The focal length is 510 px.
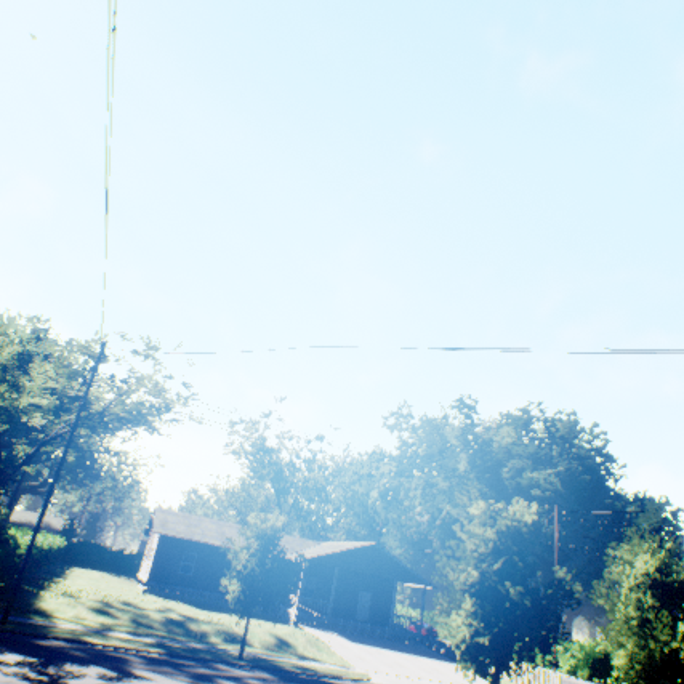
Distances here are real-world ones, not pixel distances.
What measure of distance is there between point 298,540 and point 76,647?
96.5 feet

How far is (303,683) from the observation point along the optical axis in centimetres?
1877

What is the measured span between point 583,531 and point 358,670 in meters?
65.5

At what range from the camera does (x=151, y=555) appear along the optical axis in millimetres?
38680

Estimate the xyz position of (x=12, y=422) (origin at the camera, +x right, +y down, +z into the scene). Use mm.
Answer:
(-49147, 12294, 72351)

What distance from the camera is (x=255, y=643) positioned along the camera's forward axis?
25560 mm

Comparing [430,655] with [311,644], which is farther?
[430,655]

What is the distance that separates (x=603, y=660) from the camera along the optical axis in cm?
4640

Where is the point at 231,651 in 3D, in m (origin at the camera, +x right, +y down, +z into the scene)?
(-5.15, 14.32, 22.12)

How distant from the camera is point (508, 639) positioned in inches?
528

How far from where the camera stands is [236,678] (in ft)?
56.4

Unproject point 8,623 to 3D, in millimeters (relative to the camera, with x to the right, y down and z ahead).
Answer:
(-12845, 10909, 18075)

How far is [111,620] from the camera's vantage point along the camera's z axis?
2351 cm

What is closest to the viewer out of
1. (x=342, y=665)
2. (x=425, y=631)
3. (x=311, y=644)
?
(x=342, y=665)

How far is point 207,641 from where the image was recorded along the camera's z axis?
2380 cm

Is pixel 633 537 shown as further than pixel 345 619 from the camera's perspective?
No

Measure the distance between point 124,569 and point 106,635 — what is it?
3877 cm

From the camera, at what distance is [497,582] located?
46.9ft

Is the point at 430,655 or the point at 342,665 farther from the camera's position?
the point at 430,655

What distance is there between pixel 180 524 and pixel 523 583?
31.7 meters

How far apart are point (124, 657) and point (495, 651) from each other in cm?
1270

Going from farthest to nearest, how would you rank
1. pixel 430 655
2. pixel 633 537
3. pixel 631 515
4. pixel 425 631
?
pixel 631 515
pixel 425 631
pixel 430 655
pixel 633 537

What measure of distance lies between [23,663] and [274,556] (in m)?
10.2
